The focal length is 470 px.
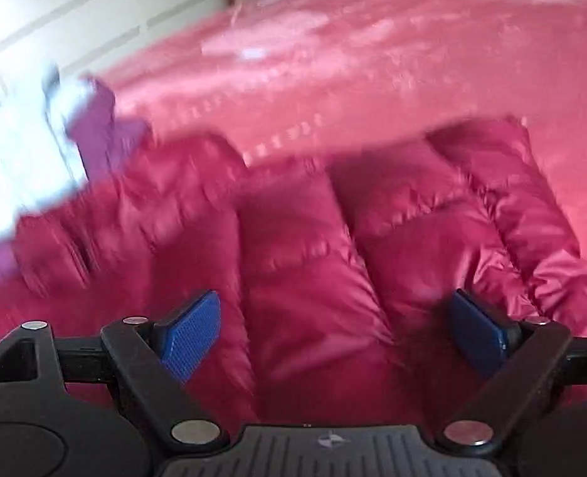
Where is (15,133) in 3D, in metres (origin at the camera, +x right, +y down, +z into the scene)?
(-0.301, -0.104, 0.427)

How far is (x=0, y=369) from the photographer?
0.082 metres

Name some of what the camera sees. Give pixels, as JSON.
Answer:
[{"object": "pink bedspread", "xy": [549, 37]}]

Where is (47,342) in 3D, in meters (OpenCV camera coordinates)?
(-0.052, 0.022, 0.087)

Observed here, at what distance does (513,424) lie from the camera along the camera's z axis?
61 mm

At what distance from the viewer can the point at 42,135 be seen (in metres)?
0.426

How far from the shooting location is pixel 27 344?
0.290ft

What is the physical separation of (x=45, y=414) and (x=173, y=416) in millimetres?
21

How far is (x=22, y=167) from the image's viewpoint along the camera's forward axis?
1.327 feet

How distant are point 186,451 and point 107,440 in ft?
0.038

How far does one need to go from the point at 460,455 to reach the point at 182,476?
1.47 inches

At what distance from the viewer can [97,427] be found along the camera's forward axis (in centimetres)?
6.2

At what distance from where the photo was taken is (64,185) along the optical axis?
0.396 meters

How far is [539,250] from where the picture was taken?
18.0 cm
